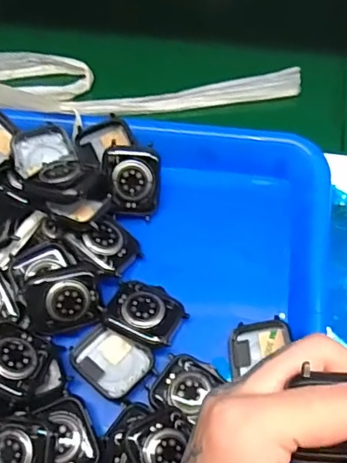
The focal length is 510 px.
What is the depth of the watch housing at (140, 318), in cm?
30.6
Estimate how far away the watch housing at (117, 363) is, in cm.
30.3
